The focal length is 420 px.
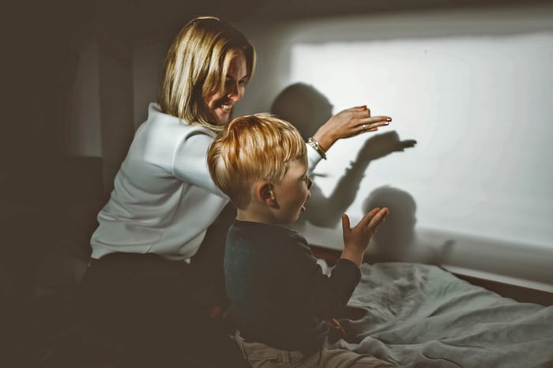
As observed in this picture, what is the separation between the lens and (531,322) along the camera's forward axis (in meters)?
0.76

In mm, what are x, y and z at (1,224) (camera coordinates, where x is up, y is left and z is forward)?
(-89, 602, 916)

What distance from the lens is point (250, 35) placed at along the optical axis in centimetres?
94

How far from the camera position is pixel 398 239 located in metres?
1.03

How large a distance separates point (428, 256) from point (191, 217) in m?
0.58

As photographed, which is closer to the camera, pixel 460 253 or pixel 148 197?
pixel 148 197

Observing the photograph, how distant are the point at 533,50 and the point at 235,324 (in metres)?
0.81

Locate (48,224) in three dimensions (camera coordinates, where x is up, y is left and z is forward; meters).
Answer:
(-0.09, 0.53, 0.96)

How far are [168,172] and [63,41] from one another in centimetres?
51

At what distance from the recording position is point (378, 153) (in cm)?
102

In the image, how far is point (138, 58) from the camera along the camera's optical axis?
3.39 ft

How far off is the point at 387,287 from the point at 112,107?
79cm

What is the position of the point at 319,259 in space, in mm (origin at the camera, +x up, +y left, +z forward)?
(-175, -100, 966)

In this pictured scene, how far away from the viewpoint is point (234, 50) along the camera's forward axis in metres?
0.76

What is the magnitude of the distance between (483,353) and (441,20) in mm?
676

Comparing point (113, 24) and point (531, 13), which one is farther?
point (113, 24)

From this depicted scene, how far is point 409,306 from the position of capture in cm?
87

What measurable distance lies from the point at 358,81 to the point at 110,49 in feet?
1.98

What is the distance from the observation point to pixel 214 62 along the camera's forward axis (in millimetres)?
748

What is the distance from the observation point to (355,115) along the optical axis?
2.45 feet
